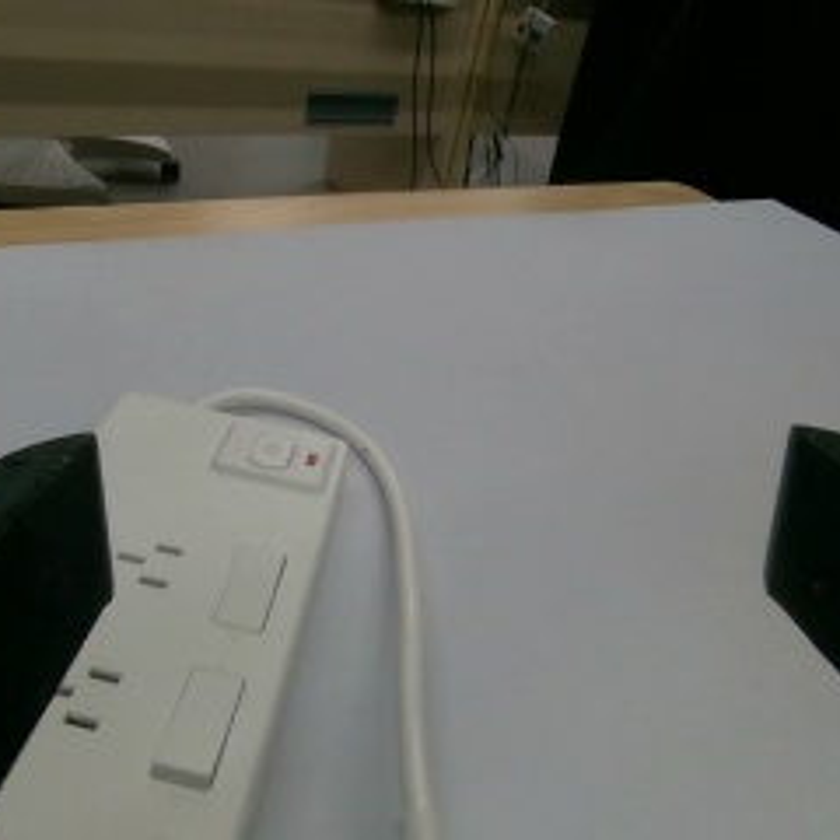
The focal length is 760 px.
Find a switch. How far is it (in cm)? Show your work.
Pixel: (190, 750)
Opposite edges: (179, 781), (216, 672)
Size in pixels = √((216 - 179)² + (781 - 672)²) = 115 px
True size ≈ 2.7 cm
Distance = focal length · true size / size in pixels = 760 · 2.7 / 115 = 17.8 cm
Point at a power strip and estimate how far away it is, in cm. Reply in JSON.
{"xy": [141, 757], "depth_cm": 17.1}
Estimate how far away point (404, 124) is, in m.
1.706
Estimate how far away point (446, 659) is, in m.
0.237
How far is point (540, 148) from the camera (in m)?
1.945
